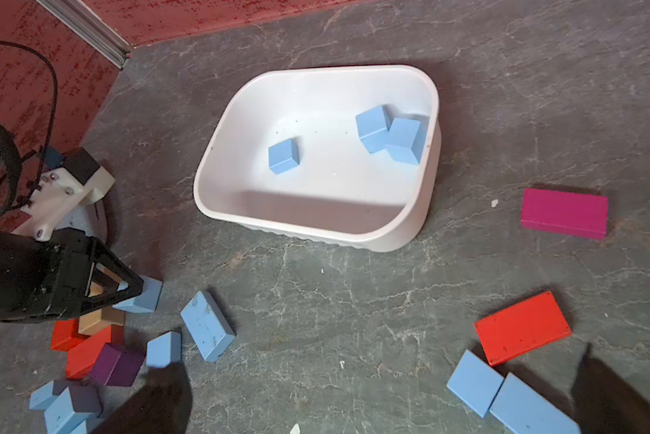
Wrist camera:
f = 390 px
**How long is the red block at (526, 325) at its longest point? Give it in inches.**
Around 2 inches.

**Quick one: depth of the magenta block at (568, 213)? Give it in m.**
Around 0.31 meters.

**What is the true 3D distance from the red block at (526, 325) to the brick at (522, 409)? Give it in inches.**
Around 2 inches.

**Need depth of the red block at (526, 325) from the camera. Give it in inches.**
Around 11 inches.

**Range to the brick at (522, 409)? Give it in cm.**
Around 26 centimeters.

